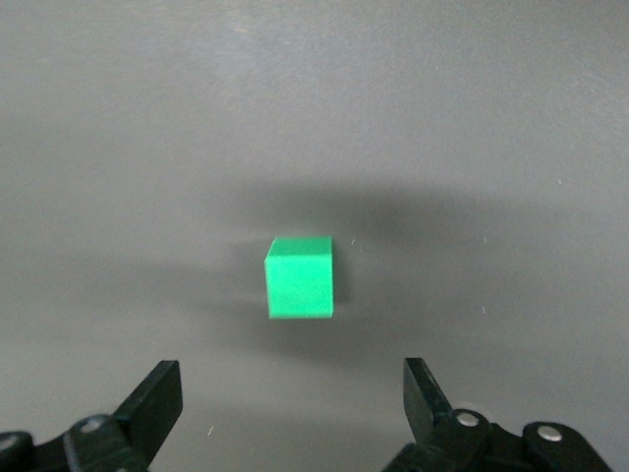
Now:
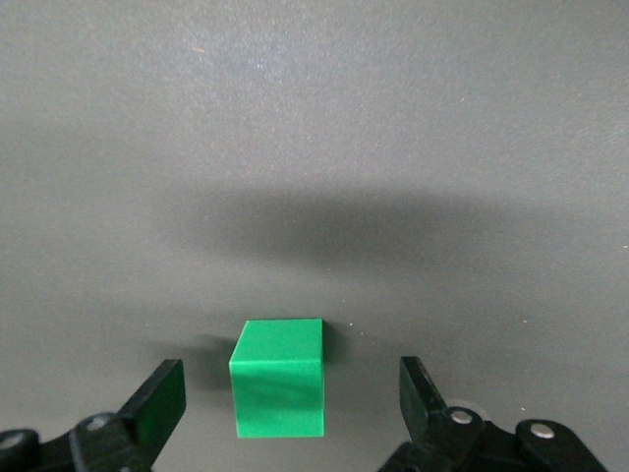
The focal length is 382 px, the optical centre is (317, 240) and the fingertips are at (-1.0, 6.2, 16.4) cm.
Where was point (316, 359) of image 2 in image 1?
[328, 256]
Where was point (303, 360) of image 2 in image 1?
[319, 256]
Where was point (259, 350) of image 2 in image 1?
[287, 250]
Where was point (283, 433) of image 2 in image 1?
[303, 311]
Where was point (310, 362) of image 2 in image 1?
[323, 258]
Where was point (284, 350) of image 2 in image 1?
[305, 250]
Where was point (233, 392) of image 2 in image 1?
[267, 279]
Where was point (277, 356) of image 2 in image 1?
[300, 253]
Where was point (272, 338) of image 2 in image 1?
[296, 245]
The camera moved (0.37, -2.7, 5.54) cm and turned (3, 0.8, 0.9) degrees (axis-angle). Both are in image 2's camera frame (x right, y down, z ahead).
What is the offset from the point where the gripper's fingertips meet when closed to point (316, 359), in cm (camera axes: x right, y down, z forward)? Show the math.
Match in image 1: (328, 256)
Lens distortion: small
Without the rotation = (328, 256) rotated by (-3, -0.8, -0.9) degrees = (323, 276)
Parallax in y = 276 - 359 = -83 px
Pixels from centre = 276 - 240 = 36 px
Depth = (focal length * move down - pixels from centre * move ahead) / parallax = (382 * (-2.7) - 36 * 5.54) / (-83) = (-1031.4 - 199.44) / (-83) = -1230.84 / (-83) = 14.8 cm
Right of the camera = (x - centre x) * depth / focal length = (316 - 317) * 14.8 / 382 = 0.0 cm
Down from the camera = (y - centre y) * depth / focal length = (359 - 240) * 14.8 / 382 = 4.6 cm
Offset = (right, down, depth) - fingertips = (0.0, 4.6, 14.8) - (-1.0, 6.2, 16.4) = (1.0, -1.6, -1.6) cm
Would closing now pinch that exact spot? maybe
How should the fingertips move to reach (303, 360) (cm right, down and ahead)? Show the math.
Match in image 1: (319, 256)
Lens distortion: small
Without the rotation = (319, 256) rotated by (-3, -0.8, -0.9) degrees = (314, 276)
Parallax in y = 276 - 360 = -84 px
Pixels from centre = 276 - 240 = 36 px
Depth = (focal length * move down - pixels from centre * move ahead) / parallax = (382 * (-2.7) - 36 * 5.54) / (-84) = (-1031.4 - 199.44) / (-84) = -1230.84 / (-84) = 14.7 cm
Right of the camera = (x - centre x) * depth / focal length = (303 - 317) * 14.7 / 382 = -0.5 cm
Down from the camera = (y - centre y) * depth / focal length = (360 - 240) * 14.7 / 382 = 4.6 cm
Offset = (right, down, depth) - fingertips = (-0.5, 4.6, 14.7) - (-1.0, 6.2, 16.4) = (0.5, -1.6, -1.7) cm
Would closing now pinch that exact spot? maybe
